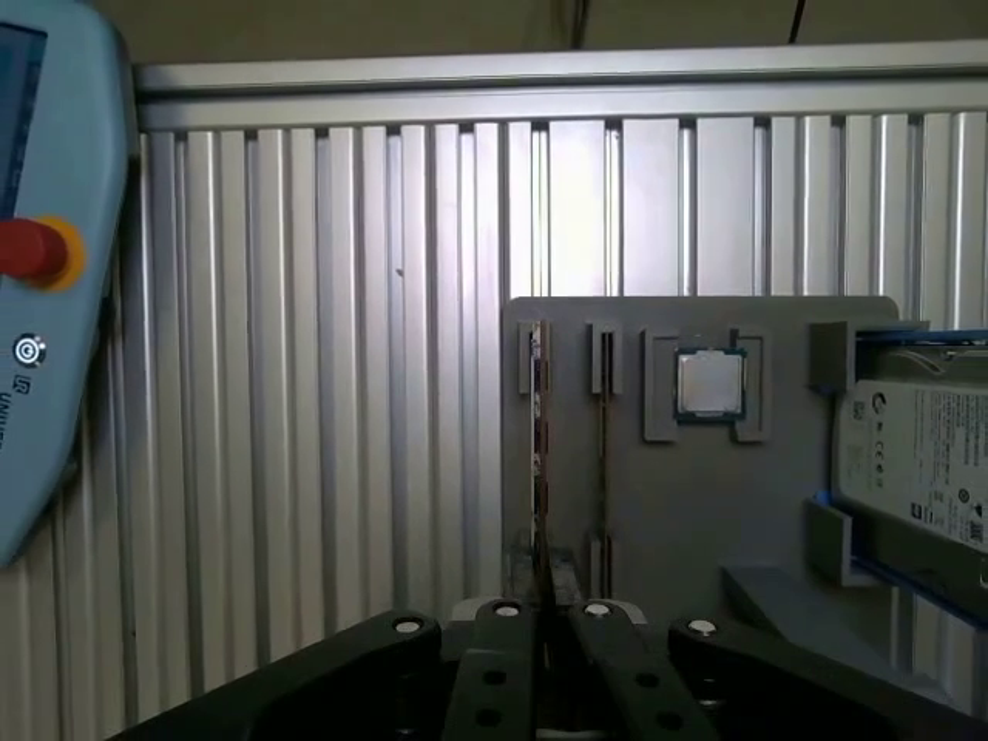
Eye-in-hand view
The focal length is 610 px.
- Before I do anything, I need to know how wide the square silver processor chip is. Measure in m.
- 0.033 meters
